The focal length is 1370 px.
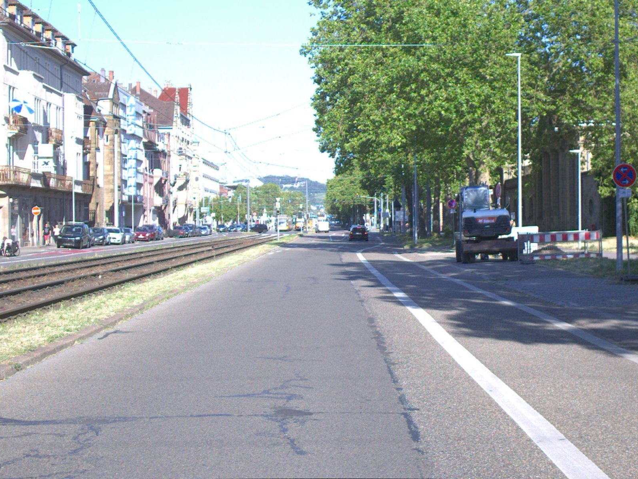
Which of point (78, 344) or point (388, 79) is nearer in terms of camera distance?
point (78, 344)

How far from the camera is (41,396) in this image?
11.8m

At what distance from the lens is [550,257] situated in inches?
1864

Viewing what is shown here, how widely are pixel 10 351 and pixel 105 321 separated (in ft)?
13.2

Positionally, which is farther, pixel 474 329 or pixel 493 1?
pixel 493 1

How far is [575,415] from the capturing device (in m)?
11.0

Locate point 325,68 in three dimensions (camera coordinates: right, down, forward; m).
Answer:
(0.35, -8.53, 68.47)

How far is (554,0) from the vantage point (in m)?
63.3

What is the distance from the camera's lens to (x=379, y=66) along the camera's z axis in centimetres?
6225

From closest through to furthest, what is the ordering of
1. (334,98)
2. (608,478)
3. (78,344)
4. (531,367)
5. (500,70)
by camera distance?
1. (608,478)
2. (531,367)
3. (78,344)
4. (500,70)
5. (334,98)

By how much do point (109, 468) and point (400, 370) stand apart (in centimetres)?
624

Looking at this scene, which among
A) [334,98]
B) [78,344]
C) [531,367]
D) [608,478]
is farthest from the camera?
[334,98]

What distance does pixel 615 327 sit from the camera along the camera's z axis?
20423 millimetres

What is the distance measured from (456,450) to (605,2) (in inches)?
2113

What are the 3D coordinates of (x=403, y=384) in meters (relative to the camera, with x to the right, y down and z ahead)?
(0.81, 1.37, 12.96)

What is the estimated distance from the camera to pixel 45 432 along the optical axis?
9.84 m

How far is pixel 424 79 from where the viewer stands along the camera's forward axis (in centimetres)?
6221

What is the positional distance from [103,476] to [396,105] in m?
55.1

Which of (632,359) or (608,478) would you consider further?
(632,359)

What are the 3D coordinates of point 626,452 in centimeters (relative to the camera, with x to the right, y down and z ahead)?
(208, 143, 925)

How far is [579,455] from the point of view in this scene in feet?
29.6

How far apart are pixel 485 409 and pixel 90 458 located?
3775 millimetres

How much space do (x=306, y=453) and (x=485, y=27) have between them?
5340 cm
